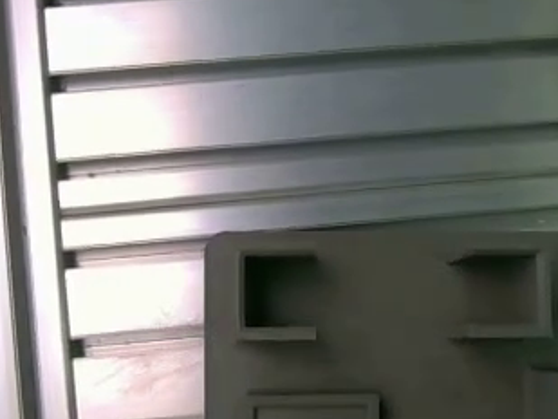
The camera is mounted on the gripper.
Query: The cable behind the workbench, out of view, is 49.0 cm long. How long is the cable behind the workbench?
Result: The cable behind the workbench is 49.0 cm long.
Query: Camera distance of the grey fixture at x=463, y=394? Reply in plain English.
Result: Its depth is about 31 cm.
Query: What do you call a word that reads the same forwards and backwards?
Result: A word that reads the same in both directions is called a palindrome.
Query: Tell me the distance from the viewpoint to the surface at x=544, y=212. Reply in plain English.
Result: The surface at x=544, y=212 sits about 33 cm away.
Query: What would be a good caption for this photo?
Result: A flat fixture with raised corner brackets in front of a shiny slatted metal surface.
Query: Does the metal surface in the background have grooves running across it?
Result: Yes, several grooves run across the metal surface.
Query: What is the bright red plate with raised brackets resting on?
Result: The plate is grey, not red; it's over slatted metal.
